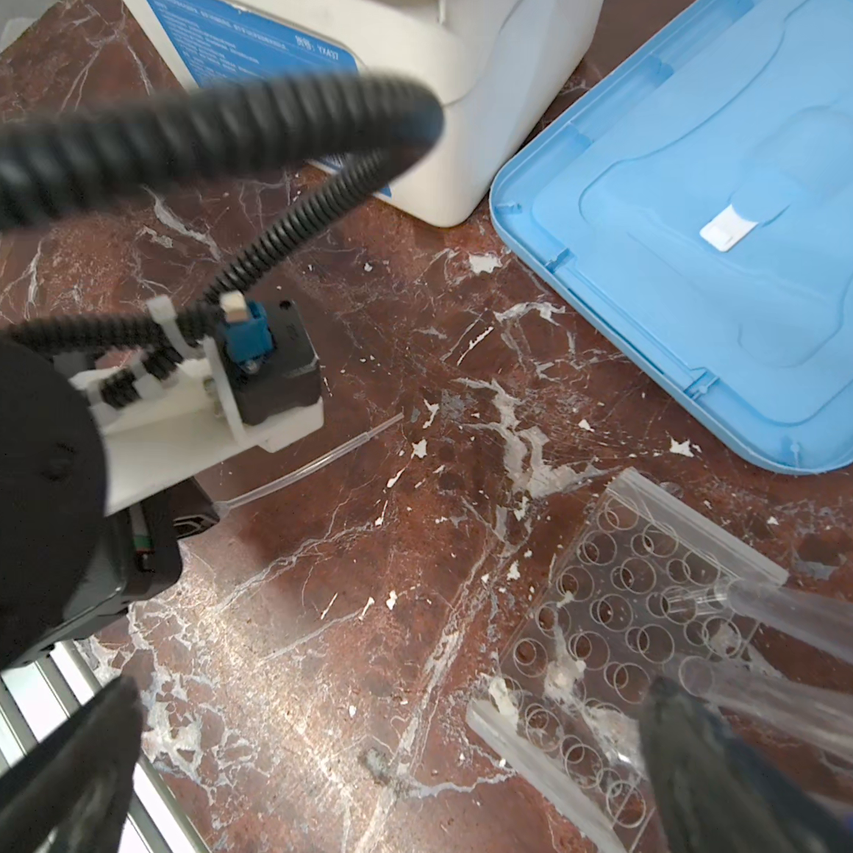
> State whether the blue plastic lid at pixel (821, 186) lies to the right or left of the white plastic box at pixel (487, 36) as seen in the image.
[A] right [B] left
A
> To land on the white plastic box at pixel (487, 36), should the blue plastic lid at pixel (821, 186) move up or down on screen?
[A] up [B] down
A
